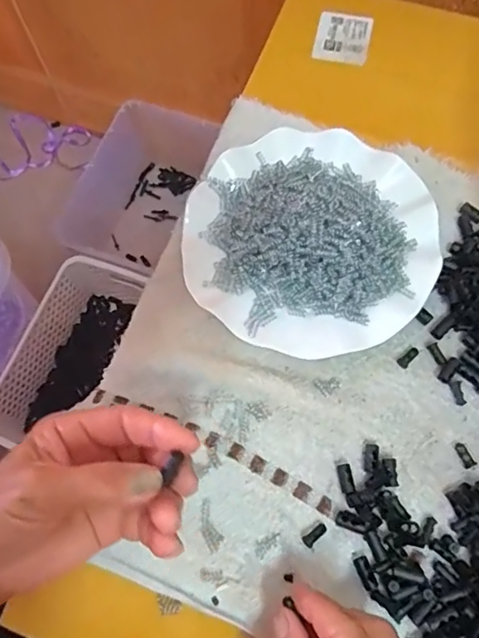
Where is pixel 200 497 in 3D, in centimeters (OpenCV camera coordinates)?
(-2.6, 11.8, 33.8)

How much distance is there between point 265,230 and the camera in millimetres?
370

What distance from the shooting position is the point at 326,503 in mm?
336

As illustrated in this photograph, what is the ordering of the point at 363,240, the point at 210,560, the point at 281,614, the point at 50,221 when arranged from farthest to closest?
the point at 50,221 > the point at 363,240 > the point at 210,560 > the point at 281,614

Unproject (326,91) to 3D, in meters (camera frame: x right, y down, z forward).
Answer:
(0.081, -0.211, 0.475)

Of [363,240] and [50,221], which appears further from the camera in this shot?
[50,221]

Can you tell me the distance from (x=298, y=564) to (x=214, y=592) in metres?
0.055

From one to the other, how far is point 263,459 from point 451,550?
12.9cm

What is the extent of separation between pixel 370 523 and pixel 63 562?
184 millimetres

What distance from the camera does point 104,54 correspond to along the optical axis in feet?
2.778

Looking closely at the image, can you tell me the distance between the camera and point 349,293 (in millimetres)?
362

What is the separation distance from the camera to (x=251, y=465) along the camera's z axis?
34.6cm

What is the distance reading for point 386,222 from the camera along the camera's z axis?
0.381m

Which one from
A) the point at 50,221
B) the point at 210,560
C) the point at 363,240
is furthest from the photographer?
the point at 50,221

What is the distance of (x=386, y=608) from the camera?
0.307 metres

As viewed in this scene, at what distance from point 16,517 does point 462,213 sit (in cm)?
36.8

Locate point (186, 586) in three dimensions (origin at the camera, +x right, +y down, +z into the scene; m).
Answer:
(-0.033, 0.167, 0.321)

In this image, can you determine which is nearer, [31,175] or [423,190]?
[423,190]

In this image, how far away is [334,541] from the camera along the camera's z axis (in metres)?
0.325

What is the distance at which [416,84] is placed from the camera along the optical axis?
46.7 cm

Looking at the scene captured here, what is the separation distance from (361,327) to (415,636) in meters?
0.192

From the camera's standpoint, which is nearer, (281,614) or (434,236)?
(281,614)

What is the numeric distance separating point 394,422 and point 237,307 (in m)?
0.134
